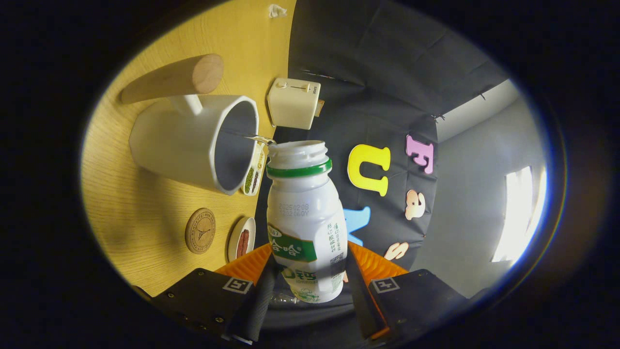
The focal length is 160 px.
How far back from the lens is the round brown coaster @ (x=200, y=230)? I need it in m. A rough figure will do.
0.22 metres

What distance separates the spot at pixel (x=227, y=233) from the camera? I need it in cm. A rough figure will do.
38 centimetres

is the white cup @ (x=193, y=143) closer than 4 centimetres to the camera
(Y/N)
N

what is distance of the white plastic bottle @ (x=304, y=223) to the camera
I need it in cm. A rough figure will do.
9 centimetres

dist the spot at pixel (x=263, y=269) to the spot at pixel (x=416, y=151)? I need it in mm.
1462 millimetres

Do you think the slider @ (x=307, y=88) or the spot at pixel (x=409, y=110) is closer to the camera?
the slider @ (x=307, y=88)

